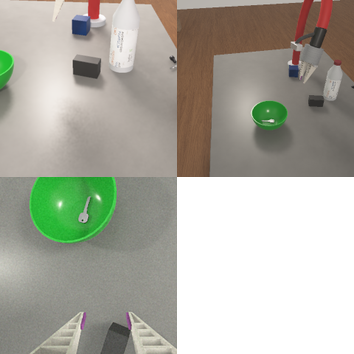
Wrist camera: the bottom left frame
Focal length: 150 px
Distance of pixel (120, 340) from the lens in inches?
~8.4 inches

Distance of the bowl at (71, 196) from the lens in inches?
~11.9 inches

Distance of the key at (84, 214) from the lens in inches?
~11.4 inches

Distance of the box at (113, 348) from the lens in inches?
~8.4 inches

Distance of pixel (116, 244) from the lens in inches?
~10.7 inches

